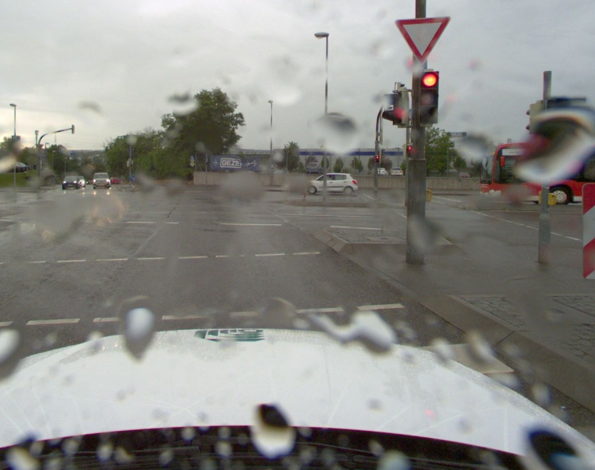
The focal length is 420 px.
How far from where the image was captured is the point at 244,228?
442 inches

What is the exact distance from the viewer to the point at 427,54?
6927 millimetres

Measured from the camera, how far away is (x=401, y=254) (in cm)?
815

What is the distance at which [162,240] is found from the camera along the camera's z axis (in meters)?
8.99

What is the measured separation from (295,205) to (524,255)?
15.4 meters

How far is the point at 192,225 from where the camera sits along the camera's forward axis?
1174 cm

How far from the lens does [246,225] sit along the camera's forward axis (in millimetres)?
11793

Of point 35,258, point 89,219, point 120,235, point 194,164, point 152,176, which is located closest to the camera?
point 35,258

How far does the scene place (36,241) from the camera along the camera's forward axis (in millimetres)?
8684

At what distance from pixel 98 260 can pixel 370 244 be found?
16.4ft

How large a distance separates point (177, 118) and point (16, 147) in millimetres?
22678

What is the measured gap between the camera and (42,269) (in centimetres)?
634

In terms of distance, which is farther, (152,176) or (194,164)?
(152,176)

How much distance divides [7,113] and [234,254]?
124 feet

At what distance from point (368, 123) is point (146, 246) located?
15.9 feet

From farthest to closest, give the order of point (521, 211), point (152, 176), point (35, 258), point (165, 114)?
1. point (152, 176)
2. point (165, 114)
3. point (35, 258)
4. point (521, 211)

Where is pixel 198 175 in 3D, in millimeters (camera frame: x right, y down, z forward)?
(-11122, -6417, 45672)

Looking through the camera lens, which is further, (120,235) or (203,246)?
(120,235)

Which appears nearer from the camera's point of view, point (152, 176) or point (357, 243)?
point (357, 243)

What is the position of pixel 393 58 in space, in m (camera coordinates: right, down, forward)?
(1.56, -2.89, 7.03)

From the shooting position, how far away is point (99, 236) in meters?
9.60

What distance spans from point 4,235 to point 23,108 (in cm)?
3329

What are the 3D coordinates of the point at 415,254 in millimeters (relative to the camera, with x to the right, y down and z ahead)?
(1849, 281, 7470)
